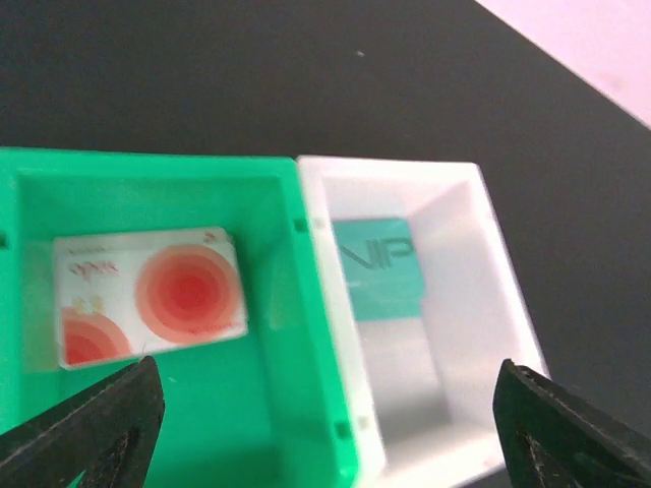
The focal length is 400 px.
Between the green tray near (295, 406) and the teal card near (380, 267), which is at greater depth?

The teal card.

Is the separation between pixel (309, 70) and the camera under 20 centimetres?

Nope.

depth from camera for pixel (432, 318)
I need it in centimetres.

27.6 centimetres.

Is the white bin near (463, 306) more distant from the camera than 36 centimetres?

Nope.

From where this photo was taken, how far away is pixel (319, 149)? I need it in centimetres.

30.0 centimetres.

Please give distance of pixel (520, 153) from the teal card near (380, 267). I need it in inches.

9.4 inches.

